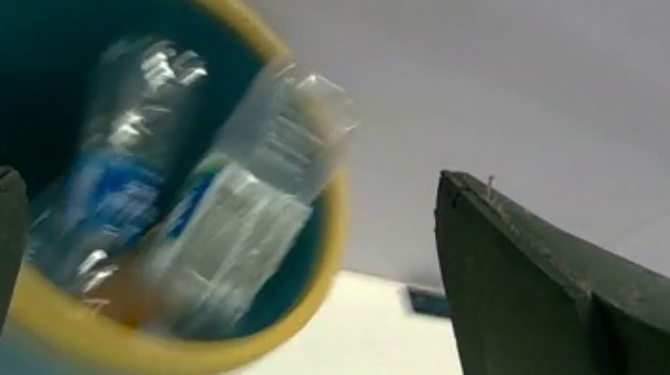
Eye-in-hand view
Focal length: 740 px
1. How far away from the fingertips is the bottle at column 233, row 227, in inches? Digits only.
10.2
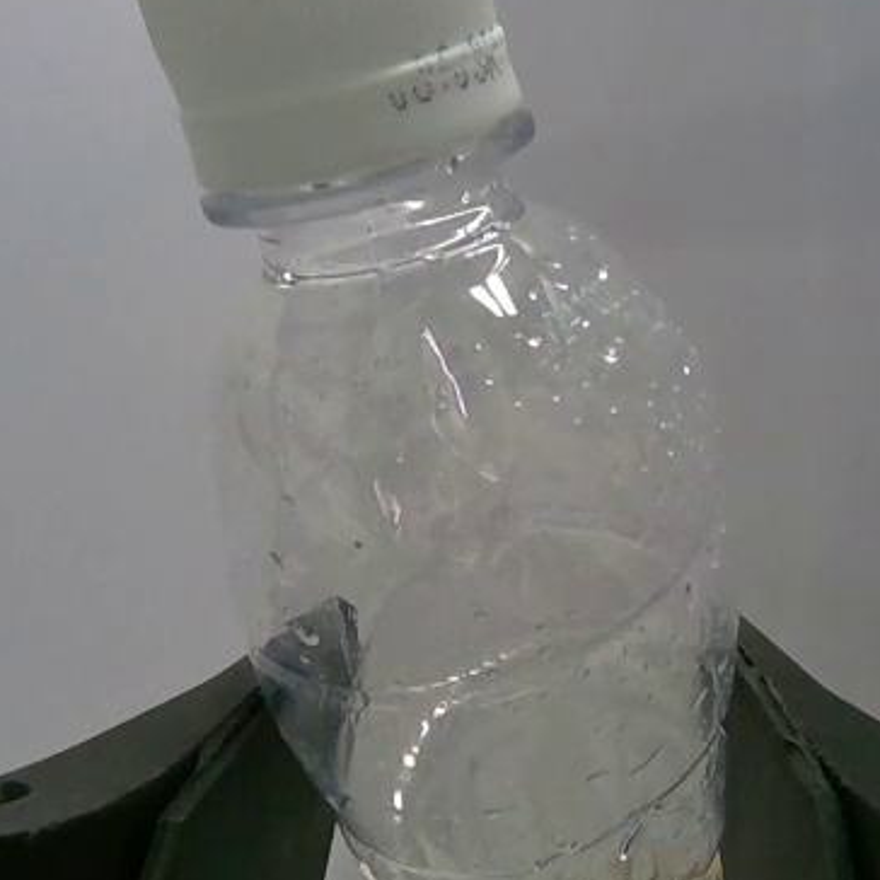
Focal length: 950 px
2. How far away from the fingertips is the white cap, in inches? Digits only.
3.6
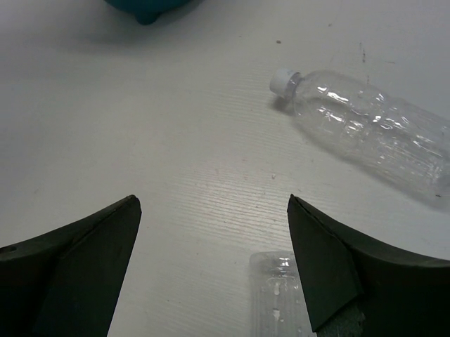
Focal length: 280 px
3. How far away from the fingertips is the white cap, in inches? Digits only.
8.2
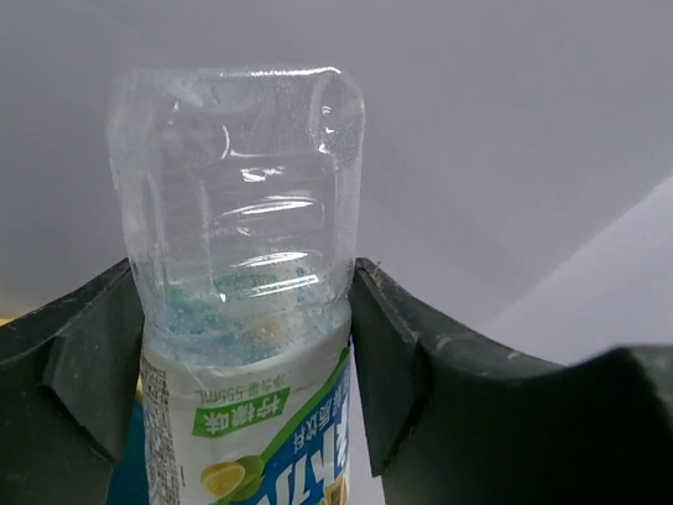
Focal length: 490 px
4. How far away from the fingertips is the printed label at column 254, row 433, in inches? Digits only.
1.9
